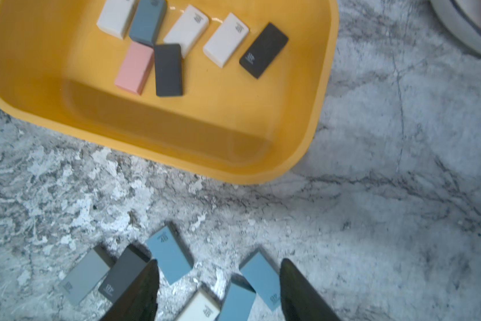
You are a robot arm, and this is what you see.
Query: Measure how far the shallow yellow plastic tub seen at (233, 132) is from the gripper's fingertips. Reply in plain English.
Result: Straight-line range from the fingertips to the shallow yellow plastic tub: 5.1 inches.
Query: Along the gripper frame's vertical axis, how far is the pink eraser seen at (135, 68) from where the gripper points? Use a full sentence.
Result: The up/down offset of the pink eraser seen at (135, 68) from the tool axis, in the end effector's frame, is 3.1 inches up.
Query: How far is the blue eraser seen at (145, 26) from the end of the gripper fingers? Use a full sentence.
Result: The straight-line distance between the gripper tips and the blue eraser seen at (145, 26) is 8.6 inches.
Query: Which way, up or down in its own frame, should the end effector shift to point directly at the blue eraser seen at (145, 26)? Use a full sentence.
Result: To aim directly at the blue eraser seen at (145, 26), the end effector must shift, in its own frame, up.
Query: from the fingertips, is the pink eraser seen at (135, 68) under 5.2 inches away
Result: Nope.
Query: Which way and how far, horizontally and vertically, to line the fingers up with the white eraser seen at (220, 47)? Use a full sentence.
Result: To center the white eraser seen at (220, 47) on the tool axis, the gripper moves 0.1 inches left and 3.8 inches up.
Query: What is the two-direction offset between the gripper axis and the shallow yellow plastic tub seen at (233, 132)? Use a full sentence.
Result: The in-plane displacement from the gripper axis to the shallow yellow plastic tub seen at (233, 132) amounts to 0.5 inches right and 1.0 inches up.
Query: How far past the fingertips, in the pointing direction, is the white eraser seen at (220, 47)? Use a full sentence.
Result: To be level with the white eraser seen at (220, 47), the gripper must still advance 6.2 inches.
